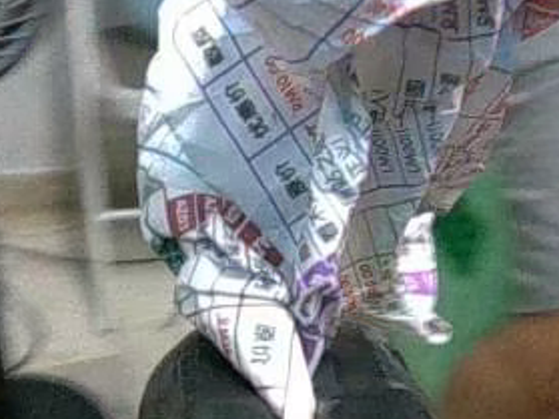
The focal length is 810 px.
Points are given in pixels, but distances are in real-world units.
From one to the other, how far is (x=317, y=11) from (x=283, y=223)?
19 millimetres

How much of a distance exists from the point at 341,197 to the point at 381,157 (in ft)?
0.035

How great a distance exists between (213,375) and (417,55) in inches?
1.44

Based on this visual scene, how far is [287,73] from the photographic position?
7.9cm

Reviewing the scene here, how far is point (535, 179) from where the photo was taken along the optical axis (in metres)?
0.710

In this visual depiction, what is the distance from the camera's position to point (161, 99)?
8.1 cm

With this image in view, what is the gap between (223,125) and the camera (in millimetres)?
80

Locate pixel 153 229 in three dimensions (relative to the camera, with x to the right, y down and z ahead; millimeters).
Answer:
(-13, 2, 81)

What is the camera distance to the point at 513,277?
72.3cm

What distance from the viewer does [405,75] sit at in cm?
8.4

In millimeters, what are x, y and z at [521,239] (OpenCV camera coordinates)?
(204, 27, 714)

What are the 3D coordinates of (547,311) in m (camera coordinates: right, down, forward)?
(0.218, 0.085, 0.683)

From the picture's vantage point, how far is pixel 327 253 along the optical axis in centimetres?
7.8

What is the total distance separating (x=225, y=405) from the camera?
0.068 m

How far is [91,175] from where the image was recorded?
127.7 centimetres
